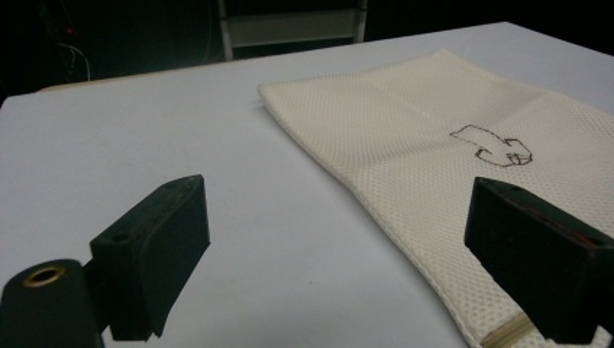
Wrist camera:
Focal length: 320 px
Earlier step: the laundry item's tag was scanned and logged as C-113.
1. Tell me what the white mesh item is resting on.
The white mesh item is resting on a white table.
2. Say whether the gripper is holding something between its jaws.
No, the jaws are empty.
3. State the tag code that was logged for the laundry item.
C-113
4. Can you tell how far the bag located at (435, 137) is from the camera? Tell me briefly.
0.300 meters, roughly.
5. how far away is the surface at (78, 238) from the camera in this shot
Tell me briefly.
The depth is 0.209 meters.
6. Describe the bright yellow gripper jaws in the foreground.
The gripper jaws are black, not yellow.
